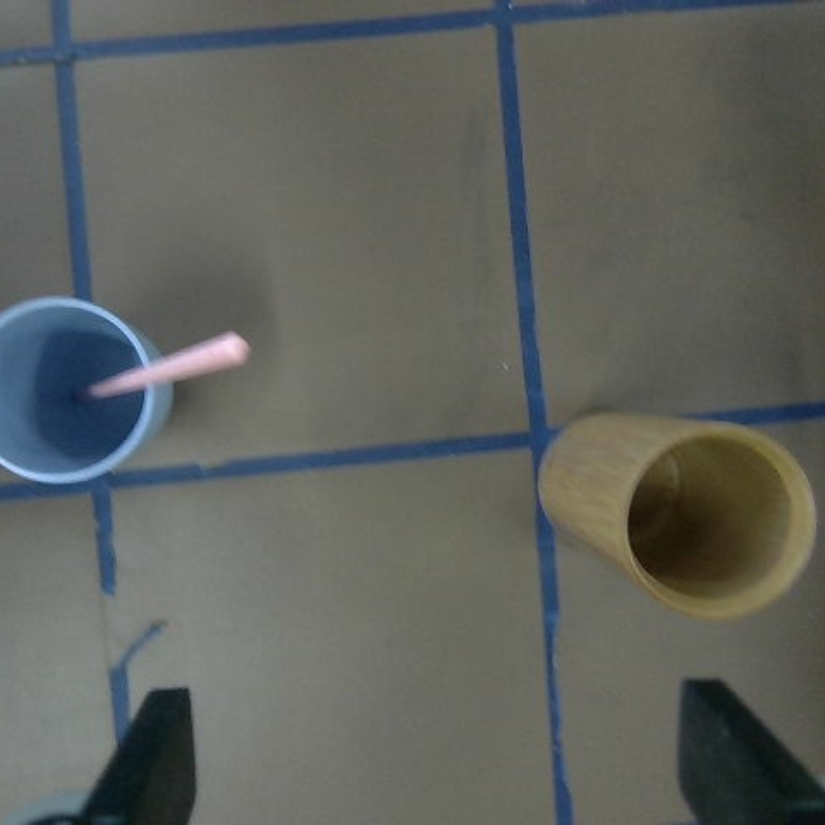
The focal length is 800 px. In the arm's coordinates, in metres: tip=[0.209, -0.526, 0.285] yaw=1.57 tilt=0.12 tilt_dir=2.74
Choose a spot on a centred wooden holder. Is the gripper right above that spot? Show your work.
Centred wooden holder: at (698, 506)
Where the gripper would land: (371, 516)
Gap right in the picture ≈ 0.167 m
Gap up in the picture ≈ 0.007 m
Picture right, in the arm's axes = (cos(yaw), sin(yaw)) = (cos(1.57), sin(1.57)) = (0.001, 1.000)
Picture up, in the arm's axes = (-sin(yaw), cos(yaw)) = (-1.000, 0.001)
Move = gap right · picture right + gap up · picture up = 0.167 · (0.001, 1.000) + 0.007 · (-1.000, 0.001) = (-0.007, 0.167) m
New position = tip + move = (0.209, -0.526) + (-0.007, 0.167) = (0.202, -0.359) m
Length of the move = √((-0.007)² + 0.167²) = 0.167 m
Lined up (within 0.02 m)? 0.167 ≥ 0.02, so no
